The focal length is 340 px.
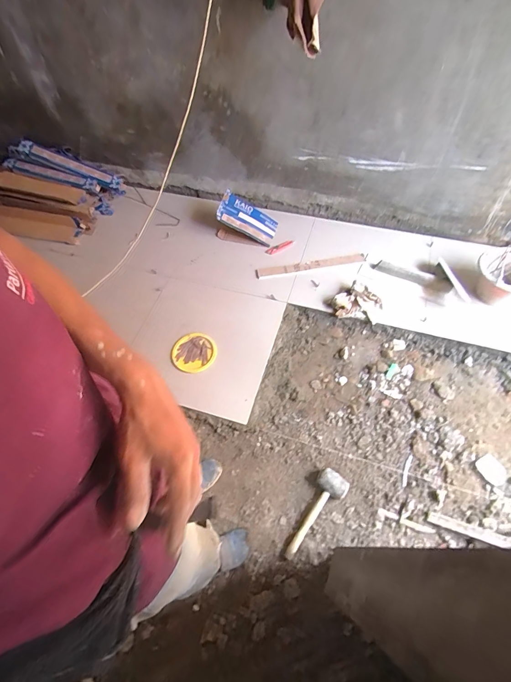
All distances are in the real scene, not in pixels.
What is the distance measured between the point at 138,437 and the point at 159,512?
10.7 centimetres

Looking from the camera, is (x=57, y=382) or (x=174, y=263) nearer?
(x=57, y=382)

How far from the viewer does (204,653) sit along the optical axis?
3.309 ft

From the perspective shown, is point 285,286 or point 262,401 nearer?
point 262,401

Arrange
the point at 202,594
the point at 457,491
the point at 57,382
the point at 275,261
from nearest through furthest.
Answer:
1. the point at 57,382
2. the point at 202,594
3. the point at 457,491
4. the point at 275,261

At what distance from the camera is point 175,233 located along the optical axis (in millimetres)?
1977

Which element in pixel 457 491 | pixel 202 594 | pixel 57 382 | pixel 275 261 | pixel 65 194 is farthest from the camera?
pixel 65 194

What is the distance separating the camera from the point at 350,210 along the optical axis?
1.880 metres

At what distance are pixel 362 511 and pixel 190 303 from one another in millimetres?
1168

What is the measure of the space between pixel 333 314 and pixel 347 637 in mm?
1156

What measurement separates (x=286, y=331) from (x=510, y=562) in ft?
4.400

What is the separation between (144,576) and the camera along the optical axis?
0.378 m

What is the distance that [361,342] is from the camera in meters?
1.556

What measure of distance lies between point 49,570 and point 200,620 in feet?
3.381

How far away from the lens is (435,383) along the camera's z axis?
1464 mm

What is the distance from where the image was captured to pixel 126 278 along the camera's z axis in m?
1.814

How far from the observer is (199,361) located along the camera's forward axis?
1.478m

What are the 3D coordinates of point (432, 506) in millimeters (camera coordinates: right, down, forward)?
(629, 587, 1219)

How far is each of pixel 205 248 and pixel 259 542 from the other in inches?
56.30

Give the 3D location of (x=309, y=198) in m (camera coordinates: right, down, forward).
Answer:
(0.294, -0.780, 1.887)

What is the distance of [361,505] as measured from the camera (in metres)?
1.206

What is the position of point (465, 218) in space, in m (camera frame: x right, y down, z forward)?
(1.080, -0.627, 1.767)

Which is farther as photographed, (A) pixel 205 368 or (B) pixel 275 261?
(B) pixel 275 261
